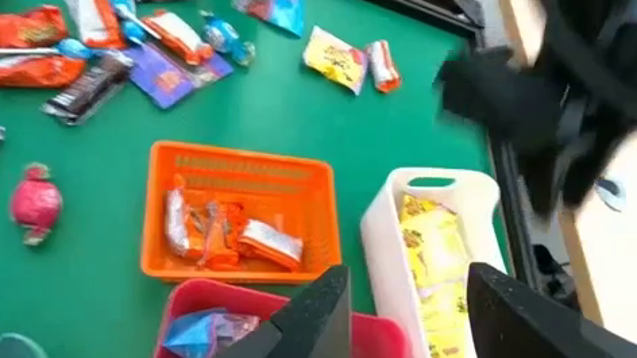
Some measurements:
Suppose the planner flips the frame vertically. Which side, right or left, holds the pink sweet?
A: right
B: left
B
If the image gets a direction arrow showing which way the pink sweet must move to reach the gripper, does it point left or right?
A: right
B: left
A
